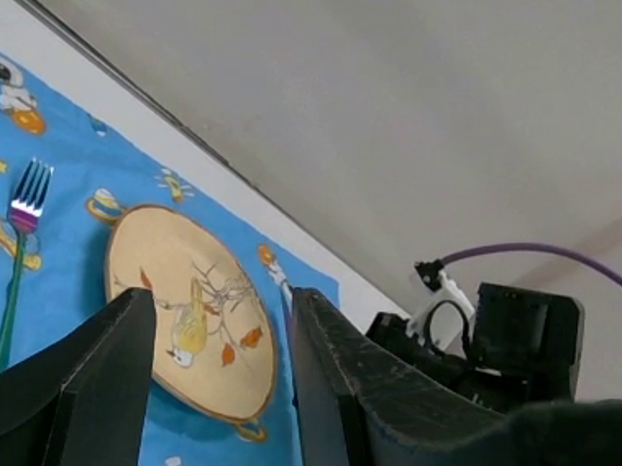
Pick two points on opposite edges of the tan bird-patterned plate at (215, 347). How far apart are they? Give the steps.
Physical size ≈ 22.6 cm
Opposite edges: (134, 207), (263, 437)
Size in pixels = sqrt((263 - 134)^2 + (437 - 207)^2) = 264 px
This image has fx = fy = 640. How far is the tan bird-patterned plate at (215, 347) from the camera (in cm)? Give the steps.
Depth = focal length * physical size / size in pixels = 640 * 22.6 / 264 = 54.8 cm
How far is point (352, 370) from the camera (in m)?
0.09
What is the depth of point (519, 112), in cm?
81.6
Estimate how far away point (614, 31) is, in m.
0.75
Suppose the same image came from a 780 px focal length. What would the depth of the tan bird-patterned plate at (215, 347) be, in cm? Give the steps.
Depth = focal length * physical size / size in pixels = 780 * 22.6 / 264 = 66.8 cm
